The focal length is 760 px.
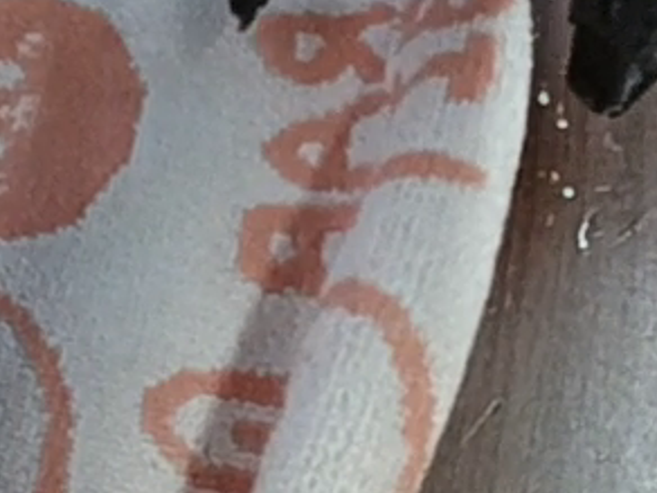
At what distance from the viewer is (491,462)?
113 millimetres

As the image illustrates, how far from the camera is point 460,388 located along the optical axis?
0.118 metres

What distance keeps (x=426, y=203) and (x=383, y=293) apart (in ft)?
0.043

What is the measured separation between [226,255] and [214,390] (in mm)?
22

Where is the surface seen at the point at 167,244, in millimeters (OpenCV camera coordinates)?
(-26, 0, 121)

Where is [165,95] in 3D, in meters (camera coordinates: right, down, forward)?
(-0.029, -0.027, 0.133)

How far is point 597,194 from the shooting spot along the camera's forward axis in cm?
13.3

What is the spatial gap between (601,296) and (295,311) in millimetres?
53

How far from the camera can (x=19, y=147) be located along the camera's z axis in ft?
0.416

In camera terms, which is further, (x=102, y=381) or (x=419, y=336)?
(x=102, y=381)

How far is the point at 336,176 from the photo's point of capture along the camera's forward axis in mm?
123

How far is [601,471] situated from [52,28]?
128mm

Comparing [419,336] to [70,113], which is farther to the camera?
[70,113]

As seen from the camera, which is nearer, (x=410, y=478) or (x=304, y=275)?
(x=410, y=478)

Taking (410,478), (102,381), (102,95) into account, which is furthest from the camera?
(102,95)

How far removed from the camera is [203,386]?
111 mm

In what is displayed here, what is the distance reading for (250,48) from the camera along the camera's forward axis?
137mm

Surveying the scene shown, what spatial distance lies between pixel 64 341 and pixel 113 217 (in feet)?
0.074

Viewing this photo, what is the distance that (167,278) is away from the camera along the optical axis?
0.388ft

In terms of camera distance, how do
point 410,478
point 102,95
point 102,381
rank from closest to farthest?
point 410,478
point 102,381
point 102,95

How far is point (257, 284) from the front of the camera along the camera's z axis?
0.387 ft

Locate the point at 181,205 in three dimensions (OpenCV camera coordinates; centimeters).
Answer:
(-2.4, -0.7, 12.4)
